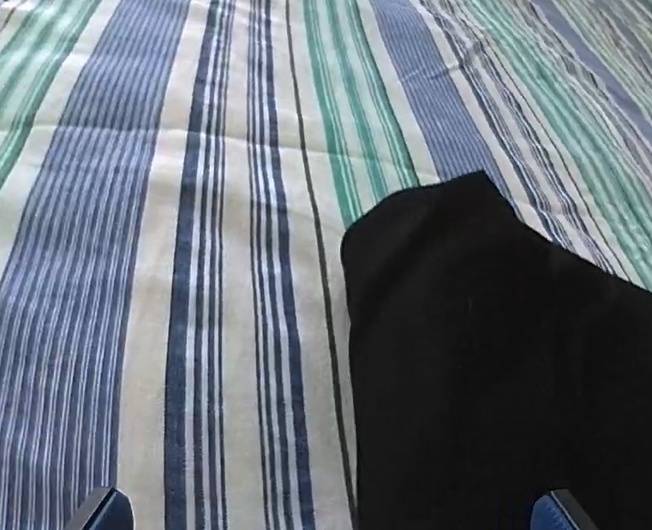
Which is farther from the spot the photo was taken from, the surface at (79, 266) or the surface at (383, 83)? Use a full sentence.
Of the pair the surface at (79, 266) and the surface at (383, 83), the one farther out is the surface at (383, 83).
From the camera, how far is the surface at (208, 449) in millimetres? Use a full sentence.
Looking through the camera, the surface at (208, 449) is about 155 millimetres away.
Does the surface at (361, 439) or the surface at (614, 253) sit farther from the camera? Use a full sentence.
Of the surface at (361, 439) and the surface at (614, 253), the one with the larger depth is the surface at (614, 253).
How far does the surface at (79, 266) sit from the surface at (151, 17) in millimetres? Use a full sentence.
Going straight from the surface at (151, 17) to the surface at (79, 266) covers 229 millimetres.
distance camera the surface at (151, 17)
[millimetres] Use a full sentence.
Seen from the camera, the surface at (151, 17) lies at a depth of 332 millimetres.
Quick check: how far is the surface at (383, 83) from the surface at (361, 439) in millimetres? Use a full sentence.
From the surface at (383, 83) to the surface at (361, 439) it is 259 millimetres.
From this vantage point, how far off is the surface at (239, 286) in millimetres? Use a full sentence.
In this image, the depth of the surface at (239, 286) is roughly 199 millimetres.
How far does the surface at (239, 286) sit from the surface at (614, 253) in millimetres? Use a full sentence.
The actual distance between the surface at (614, 253) and the surface at (239, 286) is close to 247 millimetres.
